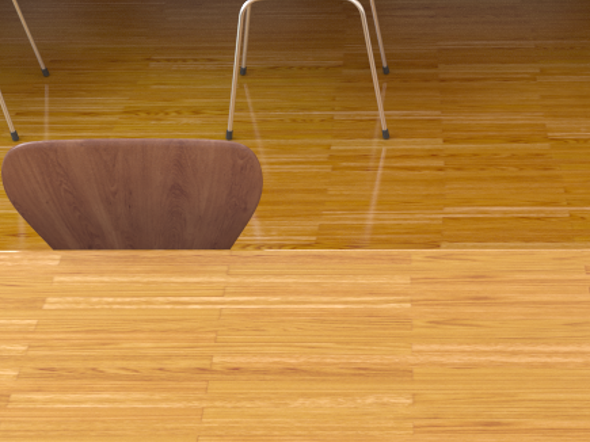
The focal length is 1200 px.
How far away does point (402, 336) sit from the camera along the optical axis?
5.06 feet

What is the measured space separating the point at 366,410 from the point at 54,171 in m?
0.67

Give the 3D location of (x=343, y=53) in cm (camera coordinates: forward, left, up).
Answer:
(356, -14, 49)

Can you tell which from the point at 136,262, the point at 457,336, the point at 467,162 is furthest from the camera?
the point at 467,162

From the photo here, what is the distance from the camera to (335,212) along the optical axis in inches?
113

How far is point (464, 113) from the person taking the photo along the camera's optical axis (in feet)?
10.6

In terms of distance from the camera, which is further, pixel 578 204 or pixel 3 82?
pixel 3 82

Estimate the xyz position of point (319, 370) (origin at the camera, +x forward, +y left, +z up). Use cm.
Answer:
(150, -3, -19)

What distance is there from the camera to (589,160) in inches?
119

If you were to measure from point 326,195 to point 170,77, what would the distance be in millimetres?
774

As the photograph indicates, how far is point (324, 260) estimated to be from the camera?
1688 mm

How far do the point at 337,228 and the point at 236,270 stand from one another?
1.15 m

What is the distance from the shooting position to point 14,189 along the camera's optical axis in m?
1.84

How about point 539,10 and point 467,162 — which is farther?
point 539,10

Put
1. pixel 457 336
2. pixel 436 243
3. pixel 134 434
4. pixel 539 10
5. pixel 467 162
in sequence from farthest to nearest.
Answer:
pixel 539 10
pixel 467 162
pixel 436 243
pixel 457 336
pixel 134 434

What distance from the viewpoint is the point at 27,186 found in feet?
6.05

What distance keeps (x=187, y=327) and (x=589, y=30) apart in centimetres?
239

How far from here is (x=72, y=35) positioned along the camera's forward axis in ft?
12.3

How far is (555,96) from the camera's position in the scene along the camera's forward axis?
3290 millimetres

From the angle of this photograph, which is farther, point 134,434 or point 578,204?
point 578,204

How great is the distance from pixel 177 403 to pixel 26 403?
0.18 meters

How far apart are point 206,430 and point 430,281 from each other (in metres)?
0.40

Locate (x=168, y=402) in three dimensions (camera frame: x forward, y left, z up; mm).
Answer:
(1464, 153, -221)
